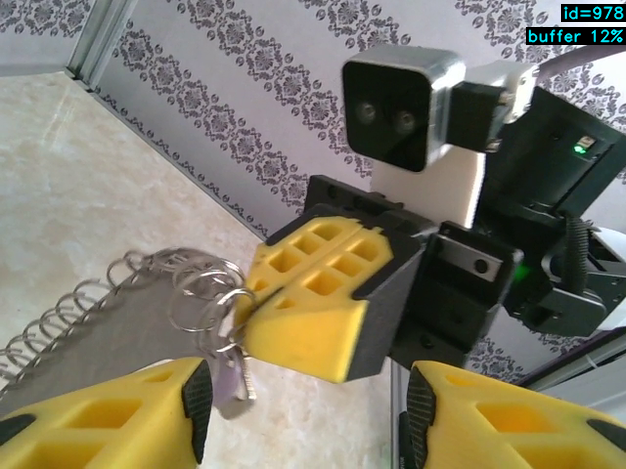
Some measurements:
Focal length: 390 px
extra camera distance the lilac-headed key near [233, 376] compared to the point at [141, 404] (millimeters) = 54
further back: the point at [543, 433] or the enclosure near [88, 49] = enclosure near [88, 49]
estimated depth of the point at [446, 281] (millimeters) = 164
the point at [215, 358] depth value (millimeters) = 122
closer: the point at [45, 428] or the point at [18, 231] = point at [45, 428]
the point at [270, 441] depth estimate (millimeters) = 398
